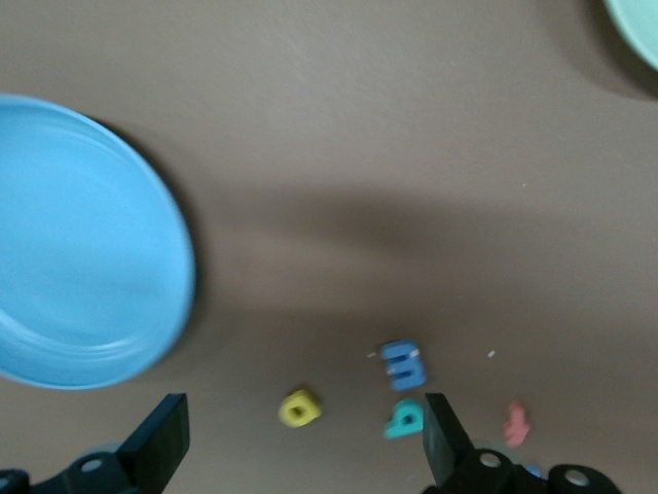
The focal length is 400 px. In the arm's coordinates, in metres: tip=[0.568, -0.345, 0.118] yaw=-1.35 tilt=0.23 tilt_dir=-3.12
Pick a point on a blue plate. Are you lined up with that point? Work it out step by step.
Blue plate: at (97, 257)
Going straight down, the gripper lands at: (325, 284)
Error right in the image ≈ -0.159 m
Error up in the image ≈ 0.024 m
Image right, in the arm's axes = (cos(yaw), sin(yaw)) = (cos(-1.35), sin(-1.35)) = (0.219, -0.976)
Image up, in the arm's axes = (-sin(yaw), cos(yaw)) = (0.976, 0.219)
Move = error right × image right + error up × image up = -0.159 × (0.219, -0.976) + 0.024 × (0.976, 0.219) = (-0.011, 0.160) m
Target = tip + move = (0.568, -0.345) + (-0.011, 0.160) = (0.557, -0.185) m
Distance to move = √((-0.011)² + 0.160²) = 0.160 m
Lined up (within 0.02 m)? 0.160 ≥ 0.02, so no
